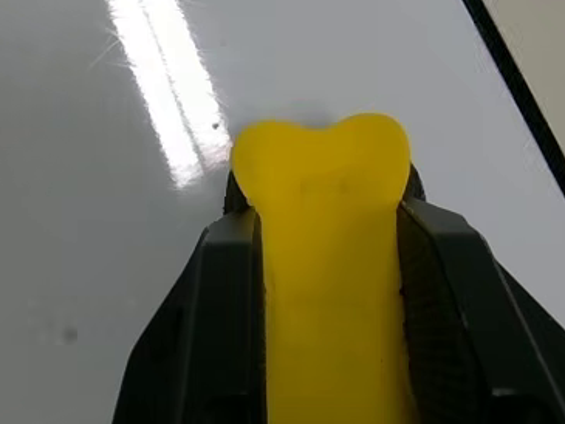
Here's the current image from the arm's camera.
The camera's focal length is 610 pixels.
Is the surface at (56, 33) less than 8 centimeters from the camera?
no
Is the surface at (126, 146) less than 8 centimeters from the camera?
no
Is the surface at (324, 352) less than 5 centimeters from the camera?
no
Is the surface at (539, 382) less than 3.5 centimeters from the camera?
no
